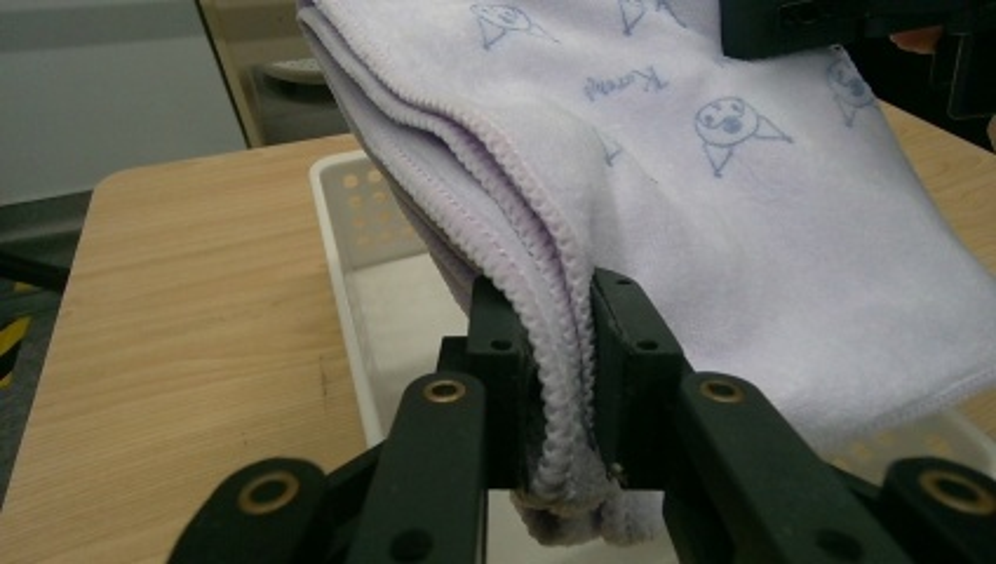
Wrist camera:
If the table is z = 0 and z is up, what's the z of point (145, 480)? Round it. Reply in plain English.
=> Its height is 0 cm.
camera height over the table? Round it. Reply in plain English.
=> It's 25 cm up.
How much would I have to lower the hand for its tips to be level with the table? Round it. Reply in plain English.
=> The tips are 16 cm up.
